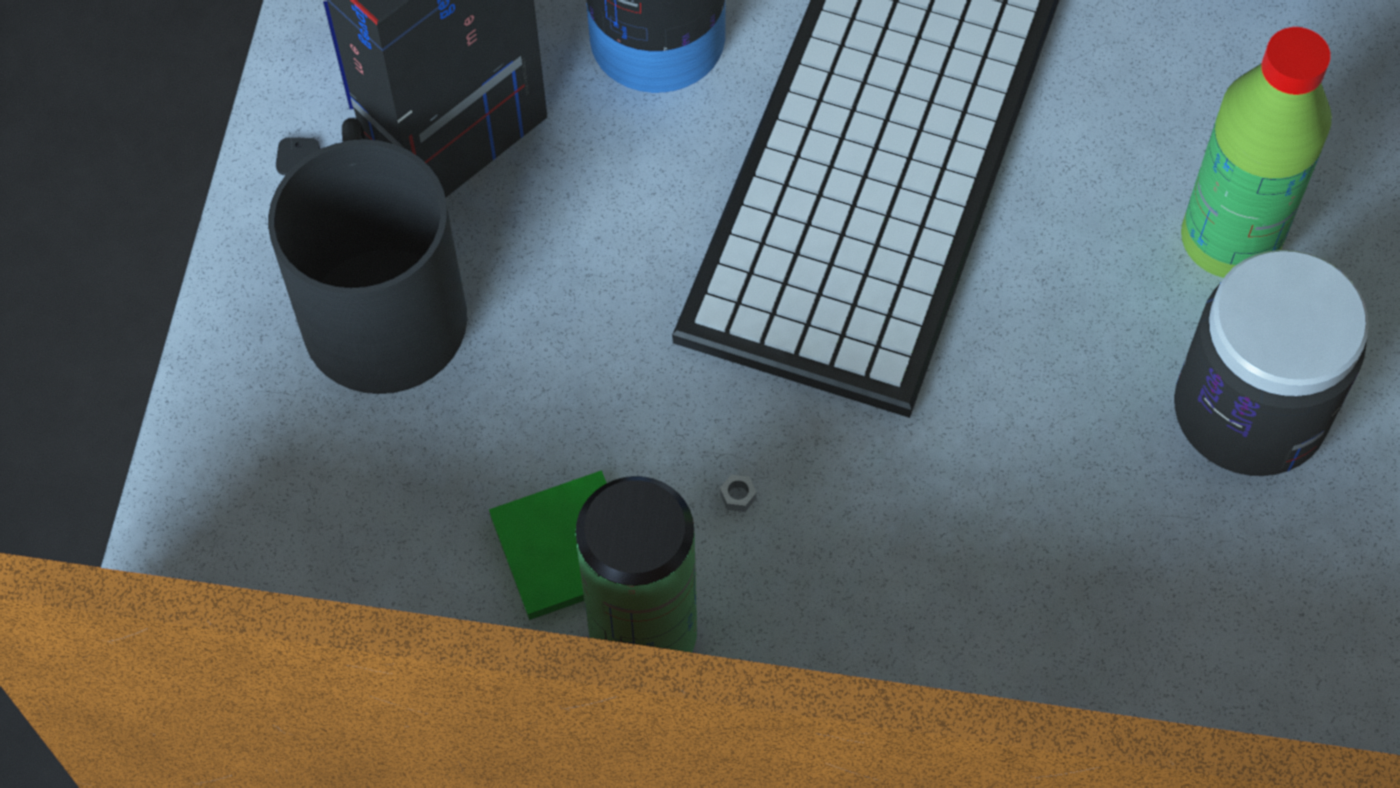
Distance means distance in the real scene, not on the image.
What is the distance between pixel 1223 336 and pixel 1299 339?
0.117 feet

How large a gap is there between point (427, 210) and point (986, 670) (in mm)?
364

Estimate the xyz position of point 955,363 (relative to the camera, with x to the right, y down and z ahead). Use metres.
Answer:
(0.133, -0.016, 1.275)

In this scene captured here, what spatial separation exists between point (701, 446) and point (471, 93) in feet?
0.714

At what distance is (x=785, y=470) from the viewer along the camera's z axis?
4.095ft

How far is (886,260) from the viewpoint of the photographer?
1.283 m

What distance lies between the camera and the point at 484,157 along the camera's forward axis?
4.337 ft

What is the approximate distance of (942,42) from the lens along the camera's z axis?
1.346 metres

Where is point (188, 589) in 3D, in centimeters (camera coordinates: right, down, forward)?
(-21.5, 8.2, 102.7)

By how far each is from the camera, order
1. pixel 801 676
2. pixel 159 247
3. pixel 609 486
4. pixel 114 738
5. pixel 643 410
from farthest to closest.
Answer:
pixel 159 247
pixel 643 410
pixel 114 738
pixel 609 486
pixel 801 676

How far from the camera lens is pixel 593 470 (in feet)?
4.098

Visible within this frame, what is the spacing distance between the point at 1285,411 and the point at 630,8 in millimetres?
396

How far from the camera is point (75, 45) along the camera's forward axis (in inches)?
96.86

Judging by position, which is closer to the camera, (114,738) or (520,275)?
(114,738)

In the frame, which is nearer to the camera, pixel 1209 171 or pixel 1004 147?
pixel 1209 171

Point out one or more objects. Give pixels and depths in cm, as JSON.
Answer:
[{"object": "bottle", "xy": [1260, 154], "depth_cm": 119.0}, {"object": "tile", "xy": [545, 544], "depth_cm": 122.1}]

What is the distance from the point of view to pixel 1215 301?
1.174 meters

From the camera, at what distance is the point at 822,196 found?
1304 mm
